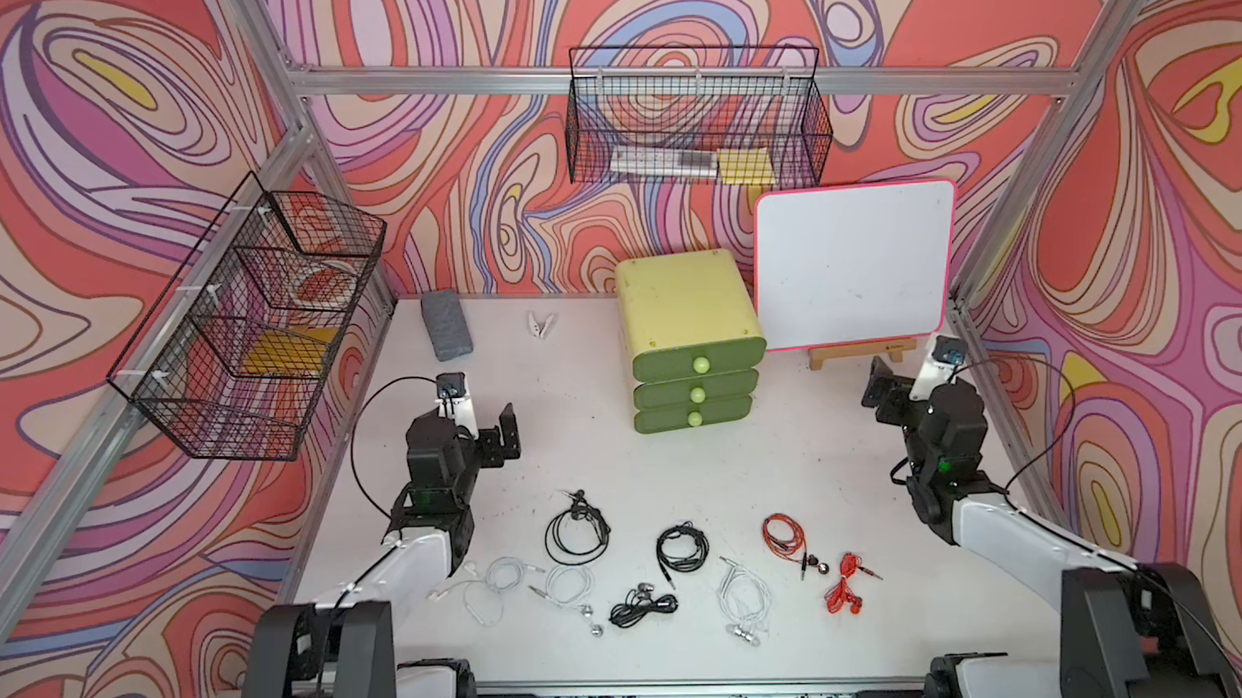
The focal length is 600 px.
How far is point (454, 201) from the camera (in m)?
1.096
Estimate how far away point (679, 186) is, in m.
1.078
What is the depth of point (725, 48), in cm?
90.0
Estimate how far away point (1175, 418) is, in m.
0.760
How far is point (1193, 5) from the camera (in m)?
0.733
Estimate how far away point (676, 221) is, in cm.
113.9
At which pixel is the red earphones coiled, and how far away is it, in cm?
(785, 538), 90.9 cm
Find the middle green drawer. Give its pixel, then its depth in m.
(730, 385), 0.934 m
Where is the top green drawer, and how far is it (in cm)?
(749, 353), 87.5 cm
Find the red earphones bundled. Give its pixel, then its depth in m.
(840, 597), 0.832 m
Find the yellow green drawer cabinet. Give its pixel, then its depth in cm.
(694, 342), 86.2 cm
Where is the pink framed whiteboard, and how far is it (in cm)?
(835, 264), 102.2 cm
